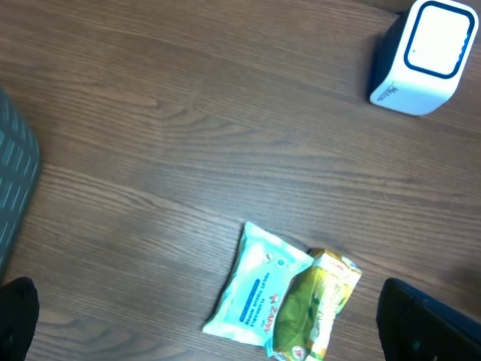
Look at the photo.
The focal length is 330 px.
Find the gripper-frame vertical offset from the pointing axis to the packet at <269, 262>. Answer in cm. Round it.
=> down: 17
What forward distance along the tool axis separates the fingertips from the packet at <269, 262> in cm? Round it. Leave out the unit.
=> 22
